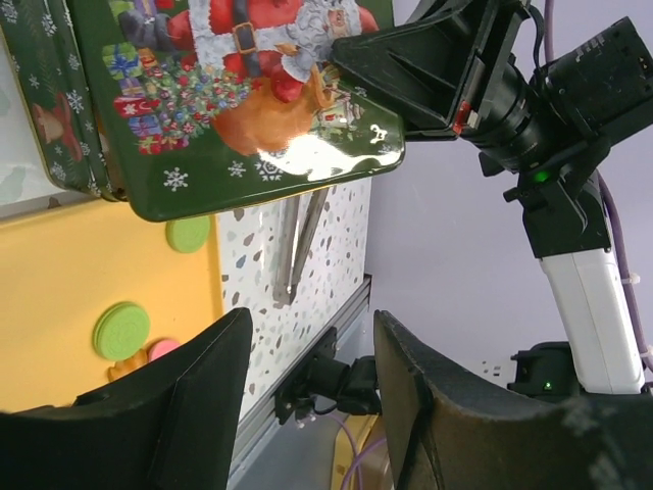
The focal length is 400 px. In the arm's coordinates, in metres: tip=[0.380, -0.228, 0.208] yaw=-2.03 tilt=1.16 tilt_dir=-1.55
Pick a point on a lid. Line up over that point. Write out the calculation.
Lid: pixel (245, 103)
Spot straight below the gripper: (10, 229)
Error right in the picture ≈ 0.072 m
Error up in the picture ≈ 0.068 m
Picture right, in the arm's axes = (cos(yaw), sin(yaw)) = (cos(-2.03), sin(-2.03)) = (-0.443, -0.896)
Picture up, in the arm's axes = (-sin(yaw), cos(yaw)) = (0.896, -0.443)
Move = error right · picture right + error up · picture up = 0.072 · (-0.443, -0.896) + 0.068 · (0.896, -0.443) = (0.029, -0.095) m
Target = tip + move = (0.380, -0.228) + (0.029, -0.095) = (0.409, -0.323) m
Length of the move = √(0.029² + (-0.095)²) = 0.099 m
Lined up before the move (within 0.02 m)? 0.099 ≥ 0.02, so no
